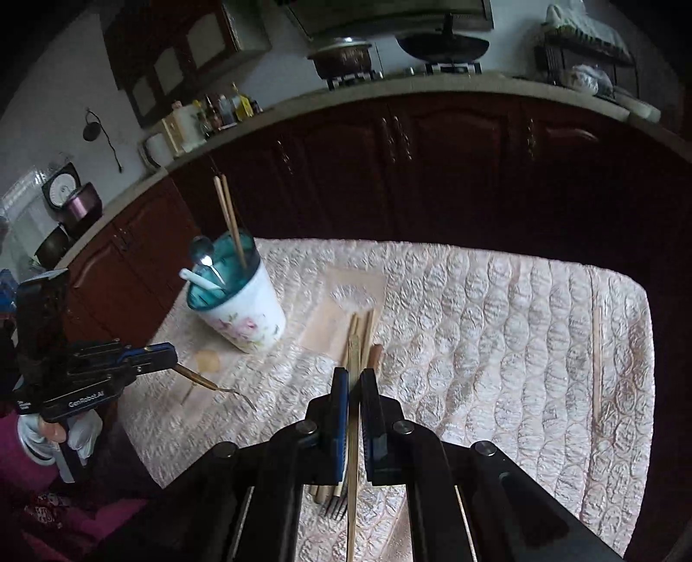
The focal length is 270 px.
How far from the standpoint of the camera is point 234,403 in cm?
31.5

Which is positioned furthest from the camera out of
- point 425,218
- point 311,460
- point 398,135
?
point 425,218

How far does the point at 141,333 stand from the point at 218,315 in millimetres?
1215

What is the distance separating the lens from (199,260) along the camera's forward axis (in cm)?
33.2

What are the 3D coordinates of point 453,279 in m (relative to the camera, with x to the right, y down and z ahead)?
(0.130, -0.032, 0.318)

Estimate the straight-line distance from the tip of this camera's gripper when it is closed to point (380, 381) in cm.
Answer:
17.6

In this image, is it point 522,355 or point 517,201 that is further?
point 517,201

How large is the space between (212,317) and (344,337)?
0.172m

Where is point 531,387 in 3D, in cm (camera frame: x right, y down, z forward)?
(19.7, 9.0, 23.1)

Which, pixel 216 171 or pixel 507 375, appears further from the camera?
pixel 216 171

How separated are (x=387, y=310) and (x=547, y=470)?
0.279 m

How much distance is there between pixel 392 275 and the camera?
0.355 m

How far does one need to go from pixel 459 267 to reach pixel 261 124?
2.881ft

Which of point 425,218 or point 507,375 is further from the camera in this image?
point 425,218

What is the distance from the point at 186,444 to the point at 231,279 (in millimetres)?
251

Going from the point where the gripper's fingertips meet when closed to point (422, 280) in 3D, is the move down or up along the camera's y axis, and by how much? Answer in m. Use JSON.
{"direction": "up", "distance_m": 0.069}

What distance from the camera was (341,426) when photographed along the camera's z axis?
0.086 metres

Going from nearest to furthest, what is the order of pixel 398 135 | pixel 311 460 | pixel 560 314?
pixel 311 460 → pixel 560 314 → pixel 398 135

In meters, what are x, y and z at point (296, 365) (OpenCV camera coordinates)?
(-0.071, 0.079, 0.338)

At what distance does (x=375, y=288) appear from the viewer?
36.5 centimetres

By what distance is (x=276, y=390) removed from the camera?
31.8 cm

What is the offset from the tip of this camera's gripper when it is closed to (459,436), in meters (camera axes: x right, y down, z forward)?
(0.105, 0.092, 0.093)

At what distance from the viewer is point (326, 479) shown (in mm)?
68

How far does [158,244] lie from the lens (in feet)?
3.643

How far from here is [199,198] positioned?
115.6cm

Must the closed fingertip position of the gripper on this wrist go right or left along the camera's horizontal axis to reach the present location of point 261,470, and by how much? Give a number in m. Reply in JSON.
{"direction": "left", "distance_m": 0.026}

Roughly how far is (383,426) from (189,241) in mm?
1584
